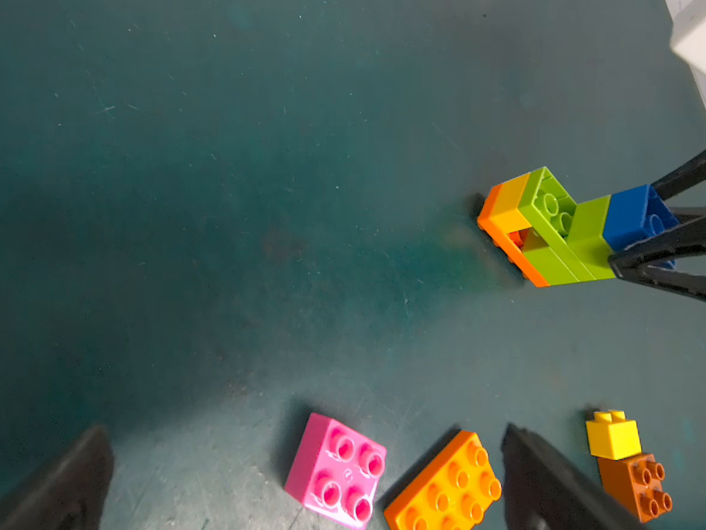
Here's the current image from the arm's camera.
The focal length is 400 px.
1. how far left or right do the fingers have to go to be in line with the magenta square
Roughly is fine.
Right 1cm.
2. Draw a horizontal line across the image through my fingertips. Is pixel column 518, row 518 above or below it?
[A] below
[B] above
A
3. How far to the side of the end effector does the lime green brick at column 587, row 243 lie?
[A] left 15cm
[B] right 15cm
B
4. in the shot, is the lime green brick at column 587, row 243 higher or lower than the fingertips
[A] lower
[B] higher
B
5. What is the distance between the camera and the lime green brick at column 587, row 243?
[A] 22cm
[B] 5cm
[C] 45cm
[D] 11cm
A
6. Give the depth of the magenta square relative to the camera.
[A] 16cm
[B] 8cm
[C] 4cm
A
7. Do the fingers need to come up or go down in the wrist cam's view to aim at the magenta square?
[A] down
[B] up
A
